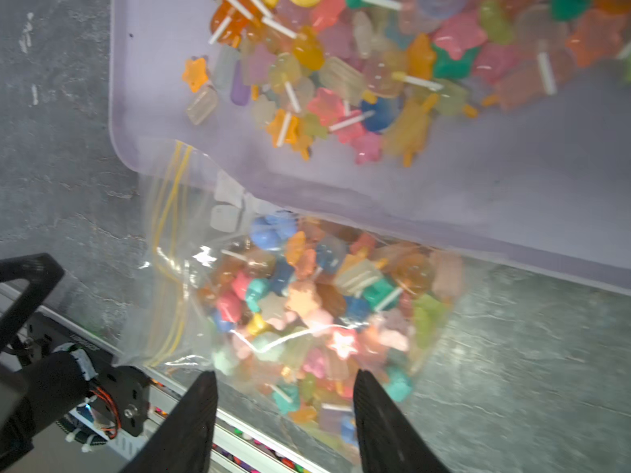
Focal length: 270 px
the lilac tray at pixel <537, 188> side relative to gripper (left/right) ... Right.
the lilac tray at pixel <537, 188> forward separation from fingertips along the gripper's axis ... 7.6 centimeters.
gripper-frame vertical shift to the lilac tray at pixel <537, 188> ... Up 4.5 centimeters.
